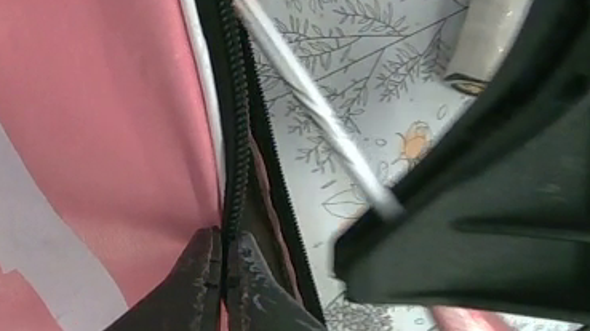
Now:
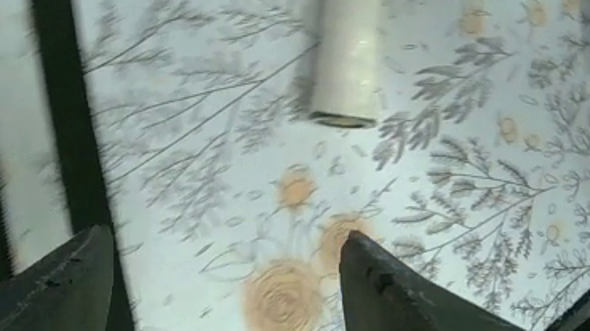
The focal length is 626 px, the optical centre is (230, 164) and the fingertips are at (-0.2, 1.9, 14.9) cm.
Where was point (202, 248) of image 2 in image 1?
[328, 182]
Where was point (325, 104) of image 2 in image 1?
[462, 67]
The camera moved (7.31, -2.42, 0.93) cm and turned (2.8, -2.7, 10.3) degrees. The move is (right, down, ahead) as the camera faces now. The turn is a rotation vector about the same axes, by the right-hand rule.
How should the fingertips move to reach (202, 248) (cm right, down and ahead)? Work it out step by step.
In image 1: (328, 182)
Lens distortion: small
With the camera's turn undone = (328, 182) rotated by (-2.8, 2.7, -10.3) degrees = (363, 192)
Shift in x = 363 - 202 = 161 px
Pixels from centre = 363 - 230 = 133 px
Depth = (focal length * move right - pixels from centre * move ahead) / shift = (626 * 7.31 - 133 * 0.93) / 161 = (4576.06 - 123.69) / 161 = 4452.37 / 161 = 27.7 cm
Right of the camera = (x - centre x) * depth / focal length = (202 - 230) * 27.7 / 626 = -1.2 cm
Down from the camera = (y - centre y) * depth / focal length = (248 - 164) * 27.7 / 626 = 3.7 cm
From the fingertips = (right, down, depth) - fingertips = (-1.2, 3.7, 27.7) - (-0.2, 1.9, 14.9) = (-1.0, 1.8, 12.8) cm
Between the fingers? no
